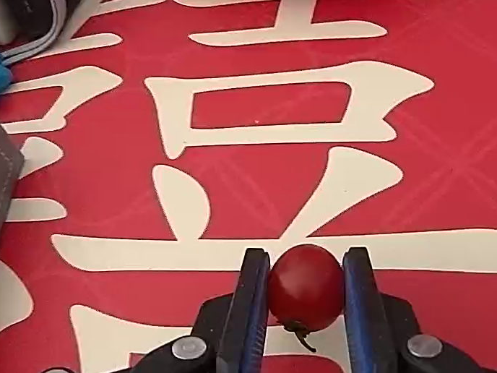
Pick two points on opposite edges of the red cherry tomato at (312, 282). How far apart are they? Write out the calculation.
Actual size ≈ 2.3 cm
Endpoints: (279, 325), (333, 256)
Size in the image = √((333 − 279)² + (325 − 256)²) = 88 px
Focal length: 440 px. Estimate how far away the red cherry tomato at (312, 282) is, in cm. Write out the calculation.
Distance from the camera = focal length × actual size ÷ size in the image = 440 × 2.3 ÷ 88 = 11.5 cm
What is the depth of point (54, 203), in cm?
16.7
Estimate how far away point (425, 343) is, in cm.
7.6
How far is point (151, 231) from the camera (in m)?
0.157
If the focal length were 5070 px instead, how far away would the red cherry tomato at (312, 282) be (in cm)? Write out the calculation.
Distance from the camera = focal length × actual size ÷ size in the image = 5070 × 2.3 ÷ 88 = 132.5 cm
